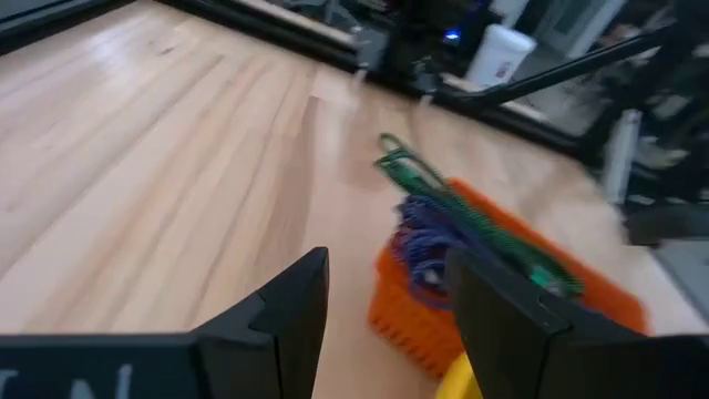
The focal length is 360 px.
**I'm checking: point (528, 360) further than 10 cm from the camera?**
no

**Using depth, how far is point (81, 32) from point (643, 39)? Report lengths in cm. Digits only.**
70.0

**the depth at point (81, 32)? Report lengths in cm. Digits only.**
36.2

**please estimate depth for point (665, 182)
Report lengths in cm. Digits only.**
65.9

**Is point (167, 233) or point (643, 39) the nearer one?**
point (167, 233)

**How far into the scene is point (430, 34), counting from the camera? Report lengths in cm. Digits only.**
51.0

